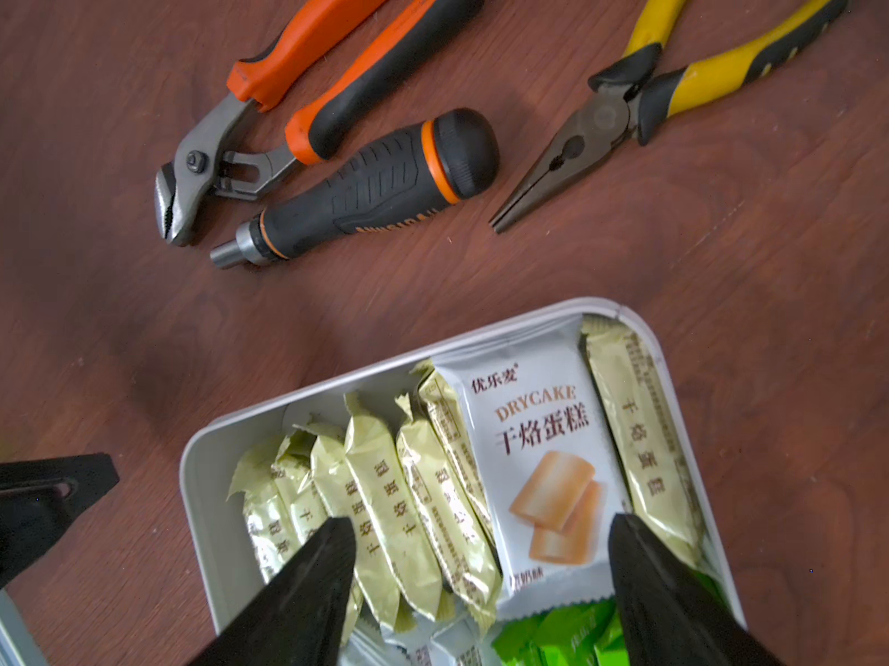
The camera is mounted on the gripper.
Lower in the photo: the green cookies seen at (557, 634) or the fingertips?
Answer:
the green cookies seen at (557, 634)
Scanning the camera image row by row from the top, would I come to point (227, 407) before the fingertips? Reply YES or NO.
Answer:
YES
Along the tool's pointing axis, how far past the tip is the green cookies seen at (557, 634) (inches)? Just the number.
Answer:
0.4
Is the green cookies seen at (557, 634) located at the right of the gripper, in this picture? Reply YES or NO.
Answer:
YES
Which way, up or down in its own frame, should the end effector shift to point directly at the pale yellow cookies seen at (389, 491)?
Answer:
down
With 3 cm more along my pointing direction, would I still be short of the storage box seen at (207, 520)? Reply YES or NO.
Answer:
YES
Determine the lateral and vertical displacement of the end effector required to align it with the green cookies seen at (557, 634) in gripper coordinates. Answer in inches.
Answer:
0.9 to the right, 2.3 down
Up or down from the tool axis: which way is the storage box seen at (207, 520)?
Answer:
down
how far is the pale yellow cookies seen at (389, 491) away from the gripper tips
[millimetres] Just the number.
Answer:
64
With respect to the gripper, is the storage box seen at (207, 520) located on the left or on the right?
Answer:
left
